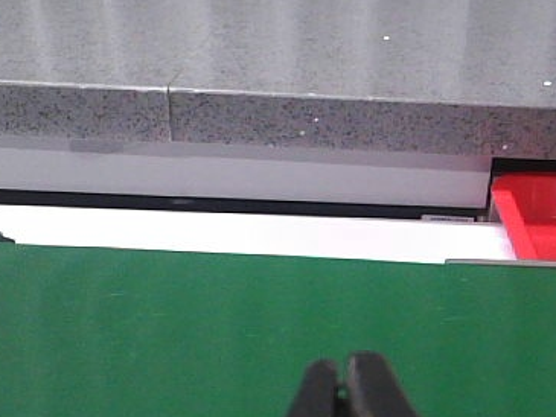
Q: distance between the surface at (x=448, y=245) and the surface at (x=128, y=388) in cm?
28

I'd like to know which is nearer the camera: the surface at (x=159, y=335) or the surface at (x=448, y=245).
surface at (x=159, y=335)

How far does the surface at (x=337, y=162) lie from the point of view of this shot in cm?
53

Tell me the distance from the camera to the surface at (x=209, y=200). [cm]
55

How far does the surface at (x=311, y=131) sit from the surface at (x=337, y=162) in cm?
3

